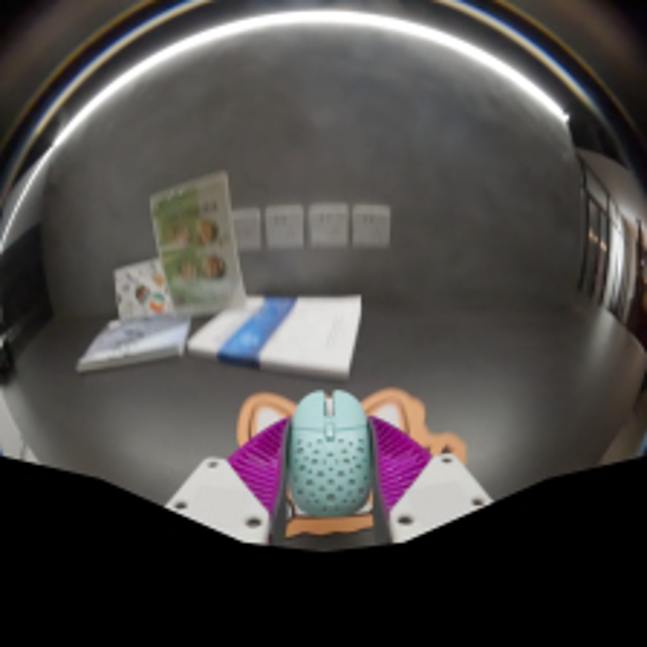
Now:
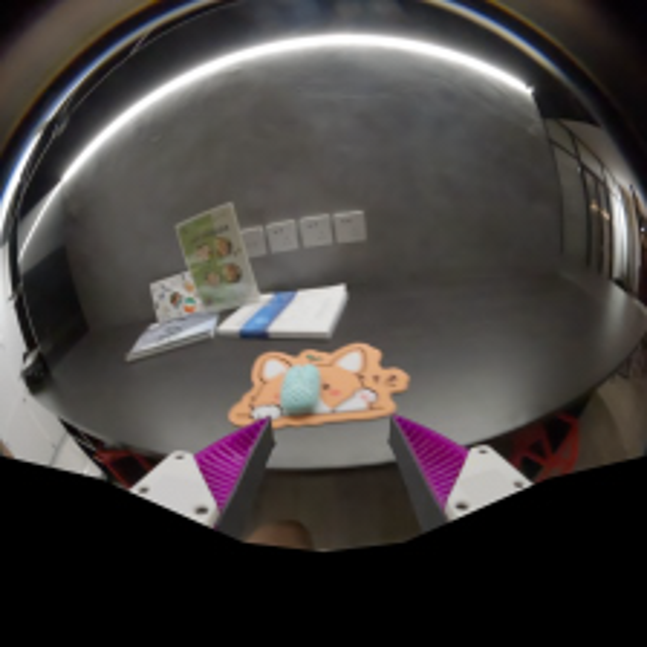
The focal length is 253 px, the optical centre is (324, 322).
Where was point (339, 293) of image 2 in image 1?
[355, 311]
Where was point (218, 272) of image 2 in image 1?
[195, 265]
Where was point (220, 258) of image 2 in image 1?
[201, 246]
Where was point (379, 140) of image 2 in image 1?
[419, 131]
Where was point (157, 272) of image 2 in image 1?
[125, 257]
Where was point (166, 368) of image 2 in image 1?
[120, 392]
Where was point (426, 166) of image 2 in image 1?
[465, 171]
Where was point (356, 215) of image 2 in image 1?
[381, 213]
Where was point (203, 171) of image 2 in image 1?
[197, 136]
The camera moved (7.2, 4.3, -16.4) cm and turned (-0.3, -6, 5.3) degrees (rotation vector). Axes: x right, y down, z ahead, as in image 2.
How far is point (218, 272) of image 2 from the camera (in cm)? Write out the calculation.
Match in image 1: (195, 265)
Lens distortion: too large to triangulate
Estimated depth ≈ 71.5 cm
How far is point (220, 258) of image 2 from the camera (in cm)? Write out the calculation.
Match in image 1: (201, 246)
Lens distortion: too large to triangulate
Estimated depth ≈ 69.4 cm
